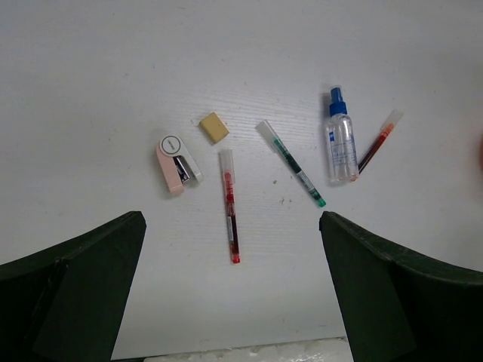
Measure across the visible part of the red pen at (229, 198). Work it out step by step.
True size ≈ 14.1 cm
Edges: (225, 149), (236, 263)
Apparent size = √((236 - 225)² + (263 - 149)²) = 115 px
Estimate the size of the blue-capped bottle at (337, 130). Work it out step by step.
True size ≈ 12.9 cm
Edges: (332, 88), (345, 181)
Apparent size = √((345 - 332)² + (181 - 88)²) = 94 px
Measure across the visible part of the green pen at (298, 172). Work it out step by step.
True size ≈ 13.9 cm
Edges: (260, 123), (324, 205)
Apparent size = √((324 - 260)² + (205 - 123)²) = 104 px
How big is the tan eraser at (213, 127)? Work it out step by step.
True size ≈ 3.2 cm
Edges: (206, 117), (222, 138)
Apparent size = √((222 - 206)² + (138 - 117)²) = 26 px
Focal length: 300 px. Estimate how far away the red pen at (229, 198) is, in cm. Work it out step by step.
Distance from the camera = focal length · true size / apparent size = 300 · 14.1 / 115 = 36.8 cm
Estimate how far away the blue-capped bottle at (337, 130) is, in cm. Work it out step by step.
Distance from the camera = focal length · true size / apparent size = 300 · 12.9 / 94 = 41.2 cm
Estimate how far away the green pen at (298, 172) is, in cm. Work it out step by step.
Distance from the camera = focal length · true size / apparent size = 300 · 13.9 / 104 = 40.1 cm
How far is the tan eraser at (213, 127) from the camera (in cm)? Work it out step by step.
Distance from the camera = focal length · true size / apparent size = 300 · 3.2 / 26 = 36.9 cm
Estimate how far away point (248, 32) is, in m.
0.39
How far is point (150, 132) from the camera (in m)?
0.35
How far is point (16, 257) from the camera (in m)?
0.30
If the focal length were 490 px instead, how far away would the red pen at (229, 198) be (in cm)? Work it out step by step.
Distance from the camera = focal length · true size / apparent size = 490 · 14.1 / 115 = 60.1 cm
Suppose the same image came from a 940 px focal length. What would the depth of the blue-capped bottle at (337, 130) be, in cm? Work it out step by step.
Distance from the camera = focal length · true size / apparent size = 940 · 12.9 / 94 = 129.0 cm
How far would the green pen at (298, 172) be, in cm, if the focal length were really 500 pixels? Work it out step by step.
Distance from the camera = focal length · true size / apparent size = 500 · 13.9 / 104 = 66.8 cm
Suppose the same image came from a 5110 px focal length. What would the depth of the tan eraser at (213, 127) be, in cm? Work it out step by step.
Distance from the camera = focal length · true size / apparent size = 5110 · 3.2 / 26 = 628.9 cm
